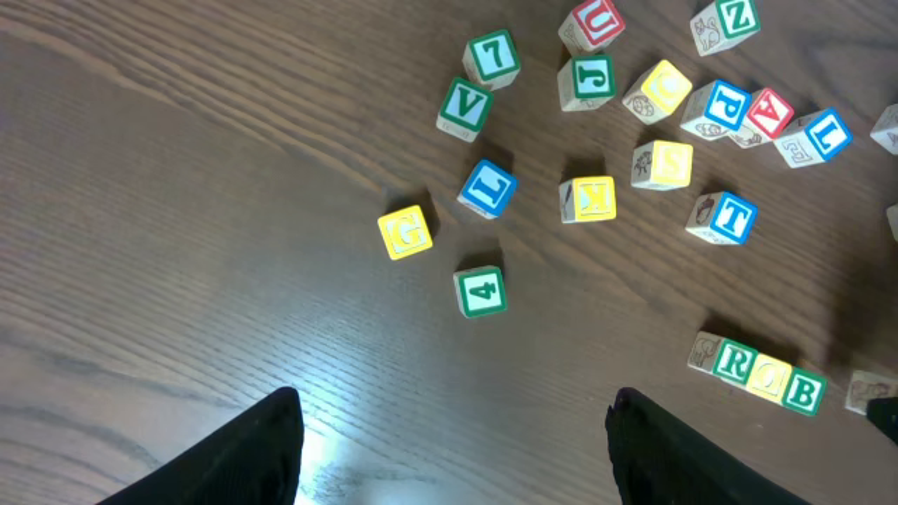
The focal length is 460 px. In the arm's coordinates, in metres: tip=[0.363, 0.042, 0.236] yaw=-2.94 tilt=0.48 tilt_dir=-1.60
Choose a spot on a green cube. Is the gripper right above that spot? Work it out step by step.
Green cube: pixel (479, 282)
Going straight down, the gripper lands at: (411, 302)
Gap right in the image ≈ 0.045 m
Gap up in the image ≈ 0.016 m
Image right, in the arm's axes = (cos(yaw), sin(yaw)) = (cos(-2.94), sin(-2.94)) = (-0.980, -0.200)
Image up, in the arm's axes = (-sin(yaw), cos(yaw)) = (0.200, -0.980)
Move = gap right · image right + gap up · image up = 0.045 · (-0.980, -0.200) + 0.016 · (0.200, -0.980) = (-0.041, -0.025) m
Goal = tip + move = (0.363, 0.042) + (-0.041, -0.025) = (0.322, 0.017) m
Distance to move = √((-0.041)² + (-0.025)²) = 0.048 m
Lined up (within 0.02 m)? 0.048 ≥ 0.02, so no
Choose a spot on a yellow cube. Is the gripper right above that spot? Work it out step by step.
Yellow cube: pixel (403, 230)
Going straight down, the gripper lands at: (411, 302)
Gap right in the image ≈ -0.006 m
Gap up in the image ≈ 0.051 m
Image right, in the arm's axes = (cos(yaw), sin(yaw)) = (cos(-2.94), sin(-2.94)) = (-0.980, -0.200)
Image up, in the arm's axes = (-sin(yaw), cos(yaw)) = (0.200, -0.980)
Move = gap right · image right + gap up · image up = -0.006 · (-0.980, -0.200) + 0.051 · (0.200, -0.980) = (0.016, -0.049) m
Goal = tip + move = (0.363, 0.042) + (0.016, -0.049) = (0.379, -0.007) m
Distance to move = √(0.016² + (-0.049)²) = 0.052 m
Lined up (within 0.02 m)? 0.052 ≥ 0.02, so no
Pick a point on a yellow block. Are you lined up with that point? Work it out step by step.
Yellow block: pixel (772, 372)
Going straight down, the gripper lands at: (411, 302)
Gap right in the image ≈ 0.267 m
Gap up in the image ≈ -0.050 m
Image right, in the arm's axes = (cos(yaw), sin(yaw)) = (cos(-2.94), sin(-2.94)) = (-0.980, -0.200)
Image up, in the arm's axes = (-sin(yaw), cos(yaw)) = (0.200, -0.980)
Move = gap right · image right + gap up · image up = 0.267 · (-0.980, -0.200) + (-0.050) · (0.200, -0.980) = (-0.272, -0.004) m
Goal = tip + move = (0.363, 0.042) + (-0.272, -0.004) = (0.091, 0.038) m
Distance to move = √((-0.272)² + (-0.004)²) = 0.272 m
Lined up (within 0.02 m)? 0.272 ≥ 0.02, so no
